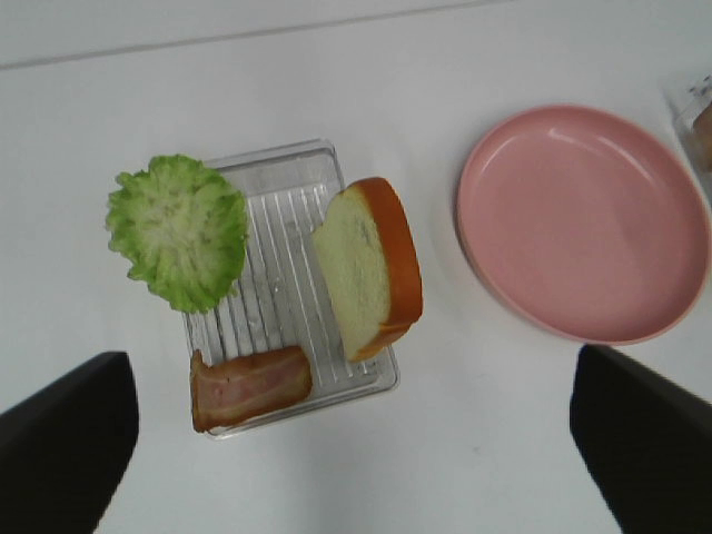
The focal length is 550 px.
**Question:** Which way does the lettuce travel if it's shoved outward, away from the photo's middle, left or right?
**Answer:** Left.

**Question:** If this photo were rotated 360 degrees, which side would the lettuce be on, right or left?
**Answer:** Left.

